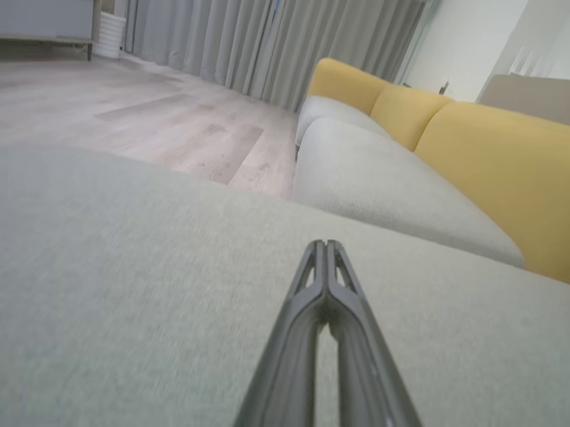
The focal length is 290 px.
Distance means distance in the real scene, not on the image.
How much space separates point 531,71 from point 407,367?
203.1 cm

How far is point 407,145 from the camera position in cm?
163.3

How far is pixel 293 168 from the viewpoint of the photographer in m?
1.708

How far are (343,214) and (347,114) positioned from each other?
142.4 centimetres

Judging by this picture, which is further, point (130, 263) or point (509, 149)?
point (509, 149)

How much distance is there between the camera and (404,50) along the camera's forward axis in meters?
3.139

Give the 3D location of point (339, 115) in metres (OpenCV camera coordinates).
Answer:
(0.316, -0.566, 1.678)

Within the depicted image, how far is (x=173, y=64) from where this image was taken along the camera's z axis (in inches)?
134.16

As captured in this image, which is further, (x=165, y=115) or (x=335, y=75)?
(x=335, y=75)

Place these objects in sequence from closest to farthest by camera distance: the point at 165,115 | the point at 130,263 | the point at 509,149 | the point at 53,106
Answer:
the point at 130,263 < the point at 509,149 < the point at 53,106 < the point at 165,115

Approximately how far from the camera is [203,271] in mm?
231

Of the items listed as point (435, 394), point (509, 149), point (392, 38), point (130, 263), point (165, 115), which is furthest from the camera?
point (392, 38)

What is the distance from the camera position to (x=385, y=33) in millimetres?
3086

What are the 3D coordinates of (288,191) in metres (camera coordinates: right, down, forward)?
(0.021, -0.102, 1.386)

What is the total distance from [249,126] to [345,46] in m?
1.774

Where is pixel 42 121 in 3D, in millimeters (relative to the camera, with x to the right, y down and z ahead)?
(-975, -370, 1275)

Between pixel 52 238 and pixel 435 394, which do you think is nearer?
pixel 435 394

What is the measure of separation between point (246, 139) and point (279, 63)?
182.2 centimetres

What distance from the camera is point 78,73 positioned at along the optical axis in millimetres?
2047

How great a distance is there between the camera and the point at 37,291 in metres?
0.182

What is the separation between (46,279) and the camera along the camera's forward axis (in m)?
0.192

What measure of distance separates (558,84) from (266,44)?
284.9 centimetres

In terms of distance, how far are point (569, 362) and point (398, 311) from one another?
7.55 inches
